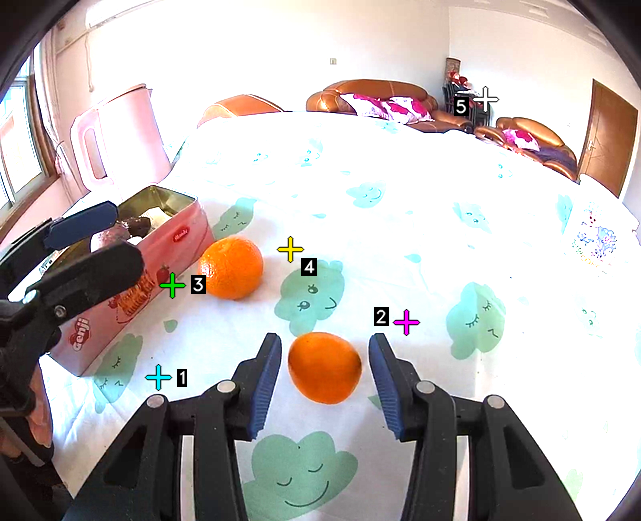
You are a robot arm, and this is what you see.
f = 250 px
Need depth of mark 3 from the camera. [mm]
Around 183 mm
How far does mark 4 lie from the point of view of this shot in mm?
Around 203 mm
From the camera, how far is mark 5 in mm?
Around 2516 mm
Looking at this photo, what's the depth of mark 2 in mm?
Around 149 mm
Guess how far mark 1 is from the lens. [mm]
Around 125 mm
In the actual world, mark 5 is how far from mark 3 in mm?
Around 4572 mm
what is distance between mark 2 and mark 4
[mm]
Around 109 mm
